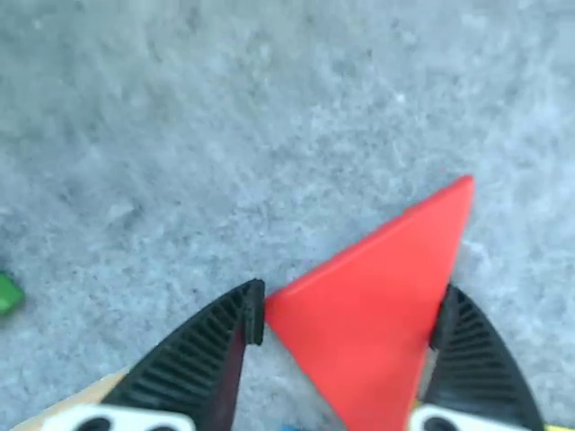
Query: Give me the depth of the point at (486, 414). In cm, please. Number only.
Result: 7.7
Query: Where in the image can you see the red triangle? Answer "None" if you can't see it.
Result: (373, 337)
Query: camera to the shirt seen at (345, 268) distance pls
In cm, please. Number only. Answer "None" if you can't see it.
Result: None
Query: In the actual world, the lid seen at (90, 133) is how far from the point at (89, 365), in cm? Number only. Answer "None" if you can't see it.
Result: None
